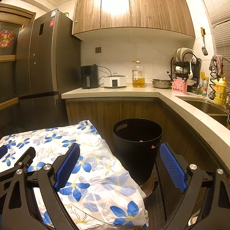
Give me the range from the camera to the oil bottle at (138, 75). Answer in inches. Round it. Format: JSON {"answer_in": 48}
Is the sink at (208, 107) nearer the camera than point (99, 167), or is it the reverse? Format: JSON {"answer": "point (99, 167)"}
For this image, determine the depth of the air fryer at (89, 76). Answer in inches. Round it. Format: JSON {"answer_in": 49}
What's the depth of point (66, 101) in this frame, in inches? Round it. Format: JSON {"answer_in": 42}
